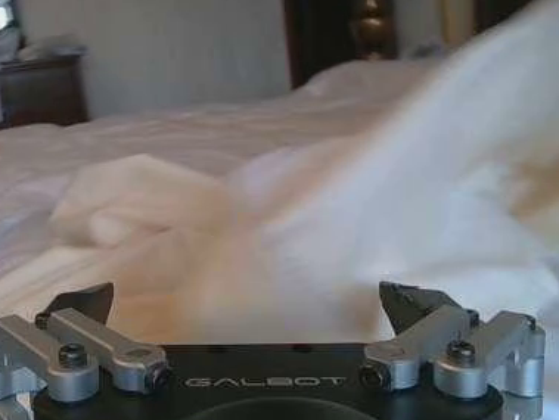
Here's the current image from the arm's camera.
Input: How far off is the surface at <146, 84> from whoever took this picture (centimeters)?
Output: I'd estimate 371.1 centimeters.
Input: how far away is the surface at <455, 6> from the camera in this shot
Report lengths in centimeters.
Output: 273.4 centimeters, roughly.
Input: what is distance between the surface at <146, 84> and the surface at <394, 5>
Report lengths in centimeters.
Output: Around 163.2 centimeters, point to point.
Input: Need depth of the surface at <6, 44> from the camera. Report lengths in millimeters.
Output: It's about 2881 millimeters away.
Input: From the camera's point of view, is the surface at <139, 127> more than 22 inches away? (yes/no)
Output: Yes
